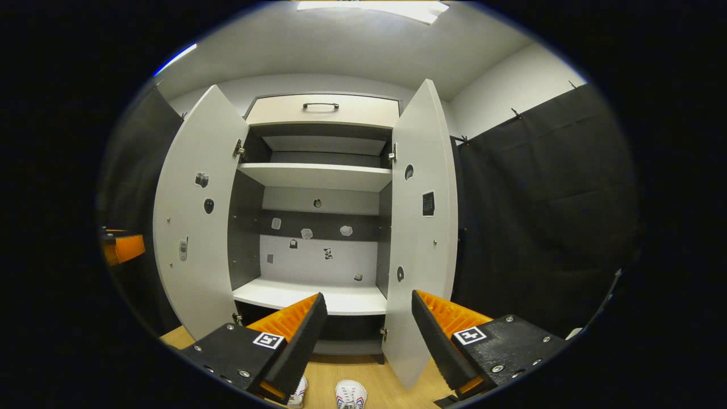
Query: Which object lies further away from the lens, the shoe cabinet @ 317,175 or the surface at 450,255?
1: the surface at 450,255
2: the shoe cabinet @ 317,175
Result: 2
Query: Need depth of the surface at 215,248 from the camera.
1: 32.8 cm
2: 47.3 cm
Result: 1
Query: How far is the surface at 264,92 from where the picture was taken?
1: 57.6 cm
2: 109.3 cm
Result: 2
